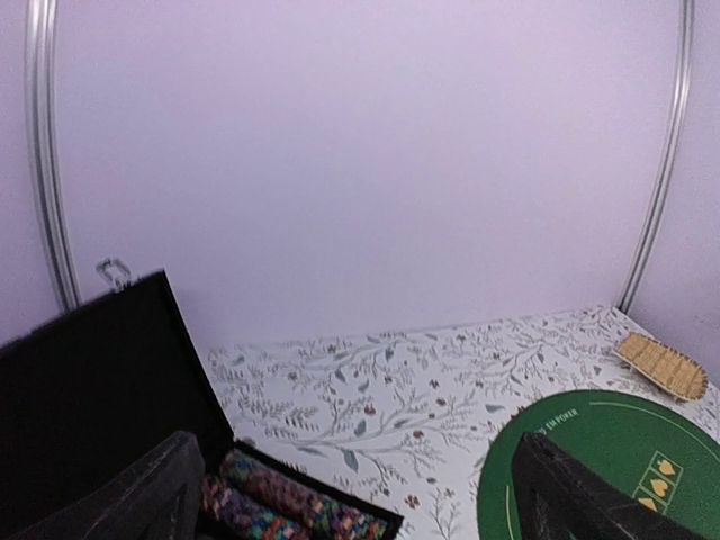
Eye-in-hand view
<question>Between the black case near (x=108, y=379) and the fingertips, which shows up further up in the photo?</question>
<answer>In the photo, the black case near (x=108, y=379) appears further up.</answer>
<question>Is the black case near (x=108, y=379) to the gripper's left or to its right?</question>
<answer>My answer: left.</answer>
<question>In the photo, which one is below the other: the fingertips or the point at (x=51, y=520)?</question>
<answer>In the photo, the point at (x=51, y=520) is below the fingertips.</answer>
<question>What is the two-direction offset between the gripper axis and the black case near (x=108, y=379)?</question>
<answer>It's 0.215 meters to the left and 0.120 meters down.</answer>
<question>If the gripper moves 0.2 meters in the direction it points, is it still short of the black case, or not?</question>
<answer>No.</answer>
